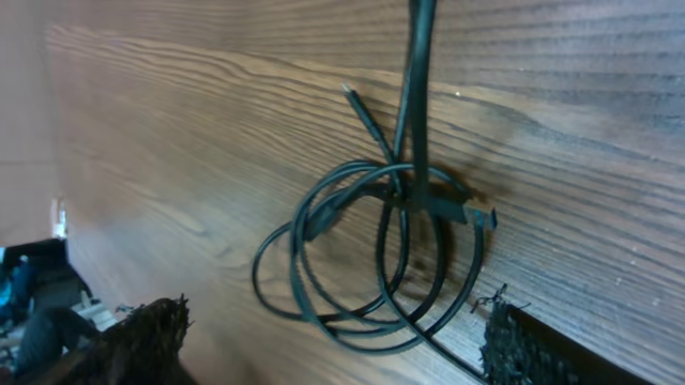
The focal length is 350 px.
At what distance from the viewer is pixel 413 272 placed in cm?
20.0

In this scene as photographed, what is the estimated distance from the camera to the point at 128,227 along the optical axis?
17.80 inches

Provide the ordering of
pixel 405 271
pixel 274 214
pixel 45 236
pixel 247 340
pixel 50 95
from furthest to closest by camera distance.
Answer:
pixel 45 236
pixel 50 95
pixel 247 340
pixel 274 214
pixel 405 271

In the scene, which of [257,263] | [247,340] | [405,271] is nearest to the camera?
[405,271]

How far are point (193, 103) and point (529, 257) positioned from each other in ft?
0.952

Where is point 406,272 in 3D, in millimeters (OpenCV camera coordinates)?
(39, 47, 203)

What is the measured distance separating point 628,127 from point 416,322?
14.1 centimetres

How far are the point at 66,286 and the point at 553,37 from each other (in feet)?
12.566

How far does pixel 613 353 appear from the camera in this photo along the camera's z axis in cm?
14.5

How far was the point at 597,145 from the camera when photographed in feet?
0.452

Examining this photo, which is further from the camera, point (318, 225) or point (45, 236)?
point (45, 236)

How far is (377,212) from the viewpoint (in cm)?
20.8

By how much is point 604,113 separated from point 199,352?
0.417m

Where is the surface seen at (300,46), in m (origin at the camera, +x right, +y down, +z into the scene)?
(-0.025, -0.094, 0.225)

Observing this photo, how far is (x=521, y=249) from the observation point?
6.36 inches

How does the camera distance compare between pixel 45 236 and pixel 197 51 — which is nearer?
pixel 197 51

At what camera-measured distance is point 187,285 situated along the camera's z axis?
37.5 centimetres

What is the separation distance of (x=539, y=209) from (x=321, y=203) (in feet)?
0.380

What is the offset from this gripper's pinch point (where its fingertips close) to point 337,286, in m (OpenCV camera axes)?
(-0.001, 0.030, 0.143)

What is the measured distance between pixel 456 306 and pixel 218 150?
0.225 m

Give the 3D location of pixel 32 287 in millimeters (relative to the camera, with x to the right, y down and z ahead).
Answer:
(-2553, 801, 2861)

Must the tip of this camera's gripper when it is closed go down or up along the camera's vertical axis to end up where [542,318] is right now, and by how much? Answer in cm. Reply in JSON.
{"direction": "down", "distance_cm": 2.5}

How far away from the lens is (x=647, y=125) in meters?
0.128

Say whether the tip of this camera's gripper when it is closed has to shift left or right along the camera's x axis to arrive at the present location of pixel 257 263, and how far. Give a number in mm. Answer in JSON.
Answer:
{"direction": "left", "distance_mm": 68}

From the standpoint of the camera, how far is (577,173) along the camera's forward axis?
143 millimetres

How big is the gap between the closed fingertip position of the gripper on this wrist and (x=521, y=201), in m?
0.109
